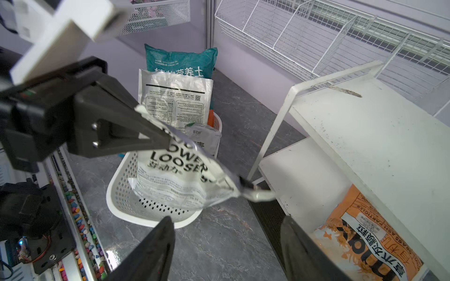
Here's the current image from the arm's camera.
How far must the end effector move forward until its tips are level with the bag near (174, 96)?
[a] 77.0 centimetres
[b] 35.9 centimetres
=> b
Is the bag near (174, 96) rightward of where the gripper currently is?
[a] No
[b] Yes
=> a
